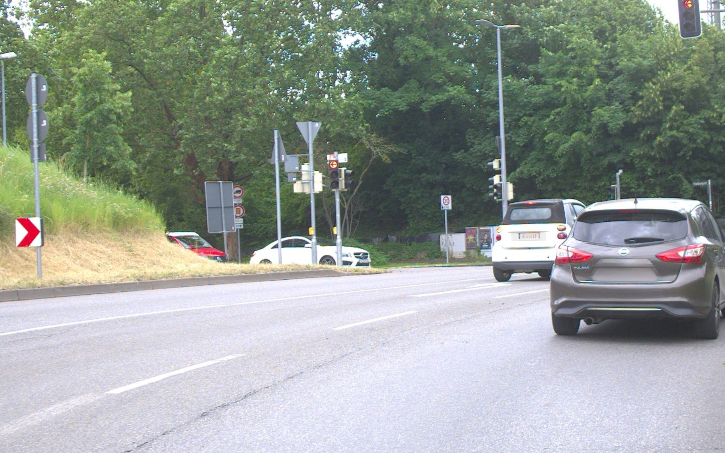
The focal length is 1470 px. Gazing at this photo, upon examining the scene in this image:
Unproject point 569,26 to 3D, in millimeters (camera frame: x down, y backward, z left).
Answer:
(-8598, -63806, -8938)

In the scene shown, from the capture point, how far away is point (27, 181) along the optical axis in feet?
103

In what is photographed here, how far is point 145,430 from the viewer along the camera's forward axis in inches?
387

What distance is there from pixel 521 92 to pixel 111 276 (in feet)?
121

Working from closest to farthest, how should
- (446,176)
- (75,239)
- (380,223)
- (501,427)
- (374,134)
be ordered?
1. (501,427)
2. (75,239)
3. (374,134)
4. (446,176)
5. (380,223)

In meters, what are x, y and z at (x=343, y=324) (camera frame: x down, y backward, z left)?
(1.21, -18.15, 0.23)

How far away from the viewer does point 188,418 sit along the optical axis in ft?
34.2

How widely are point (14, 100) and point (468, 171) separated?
24.0m

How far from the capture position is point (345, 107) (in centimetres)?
6175

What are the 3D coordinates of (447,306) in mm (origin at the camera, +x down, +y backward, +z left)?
(1156, -21324, -1232)

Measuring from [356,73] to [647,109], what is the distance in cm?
1398

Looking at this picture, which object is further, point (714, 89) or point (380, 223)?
point (380, 223)

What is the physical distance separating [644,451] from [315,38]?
65.0m

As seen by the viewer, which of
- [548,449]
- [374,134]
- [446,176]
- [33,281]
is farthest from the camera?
[446,176]

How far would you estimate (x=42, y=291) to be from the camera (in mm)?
23242

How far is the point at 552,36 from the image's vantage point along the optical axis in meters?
63.3

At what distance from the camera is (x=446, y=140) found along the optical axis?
68147 mm

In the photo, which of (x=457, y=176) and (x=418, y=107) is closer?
(x=418, y=107)

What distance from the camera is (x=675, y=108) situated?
191 feet

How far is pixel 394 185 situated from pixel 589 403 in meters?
62.0

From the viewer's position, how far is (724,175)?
59.0 meters

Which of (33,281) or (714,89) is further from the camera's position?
(714,89)

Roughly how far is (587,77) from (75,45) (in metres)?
22.0
